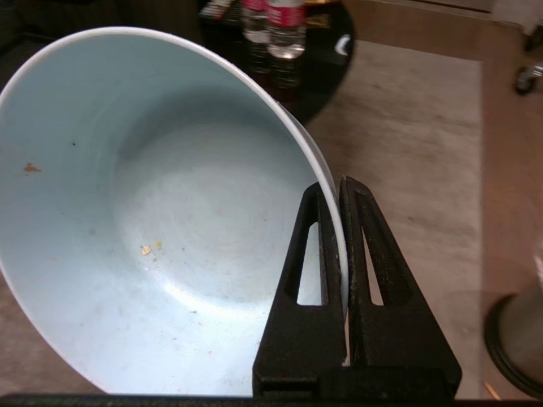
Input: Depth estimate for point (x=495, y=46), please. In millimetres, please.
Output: Approx. 1553 mm
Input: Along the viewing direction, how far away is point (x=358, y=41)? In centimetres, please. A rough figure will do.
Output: Approx. 159 cm
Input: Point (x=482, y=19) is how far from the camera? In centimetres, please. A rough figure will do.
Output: Approx. 171 cm
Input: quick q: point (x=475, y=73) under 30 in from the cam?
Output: No
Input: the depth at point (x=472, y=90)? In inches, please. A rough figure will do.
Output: Approx. 53 in
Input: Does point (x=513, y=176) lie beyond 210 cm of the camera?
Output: No
